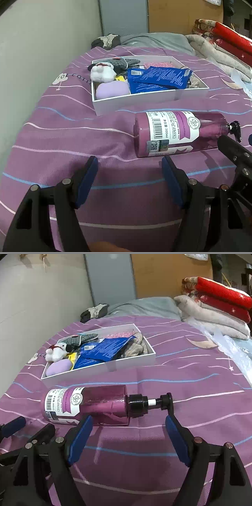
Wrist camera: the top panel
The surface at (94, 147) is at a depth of 14.5cm.
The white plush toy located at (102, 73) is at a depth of 21.2cm.
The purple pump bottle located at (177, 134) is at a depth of 12.1cm.
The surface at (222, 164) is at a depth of 10.7cm.
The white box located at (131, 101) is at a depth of 20.6cm.
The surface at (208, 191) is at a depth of 5.9cm.
